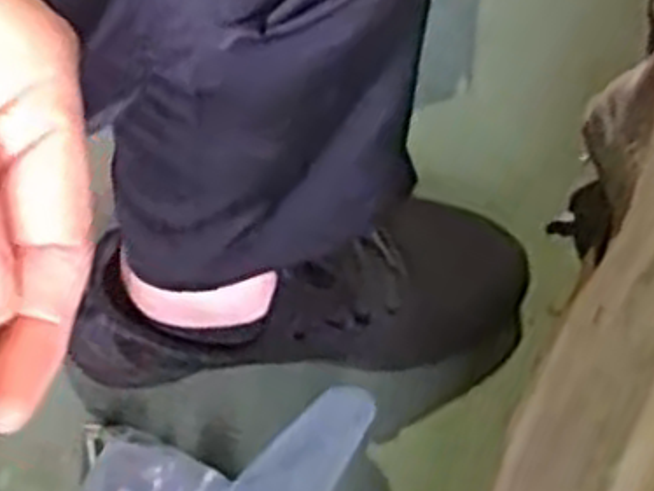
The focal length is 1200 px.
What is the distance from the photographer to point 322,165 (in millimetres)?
478

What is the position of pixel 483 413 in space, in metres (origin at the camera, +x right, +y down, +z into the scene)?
(0.087, 0.094, 0.679)

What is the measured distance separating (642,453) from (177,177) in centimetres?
19.2

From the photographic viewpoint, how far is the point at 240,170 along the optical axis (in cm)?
43.4

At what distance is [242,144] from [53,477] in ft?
0.968

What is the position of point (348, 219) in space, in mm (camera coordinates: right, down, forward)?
(9, -11, 533)

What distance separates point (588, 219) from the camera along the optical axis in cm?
70.2

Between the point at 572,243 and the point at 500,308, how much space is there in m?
0.063

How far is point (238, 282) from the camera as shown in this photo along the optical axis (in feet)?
1.763

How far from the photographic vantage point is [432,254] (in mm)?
638

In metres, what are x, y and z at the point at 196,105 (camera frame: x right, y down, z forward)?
(-0.043, -0.046, 0.402)

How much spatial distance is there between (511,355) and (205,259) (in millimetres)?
241

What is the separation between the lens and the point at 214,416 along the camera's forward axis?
2.125 feet

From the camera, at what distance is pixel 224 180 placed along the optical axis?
442mm

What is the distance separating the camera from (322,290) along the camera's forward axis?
58.3 centimetres

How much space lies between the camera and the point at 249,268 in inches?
20.84
